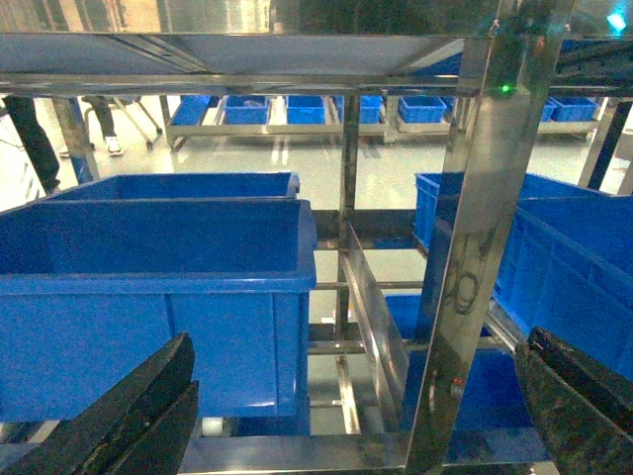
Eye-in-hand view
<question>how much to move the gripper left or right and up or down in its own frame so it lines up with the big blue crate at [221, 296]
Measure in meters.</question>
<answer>Move the gripper 0.105 m to the left and 0.160 m down.</answer>
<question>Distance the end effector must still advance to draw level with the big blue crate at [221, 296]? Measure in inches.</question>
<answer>Estimated 8.9 in.</answer>
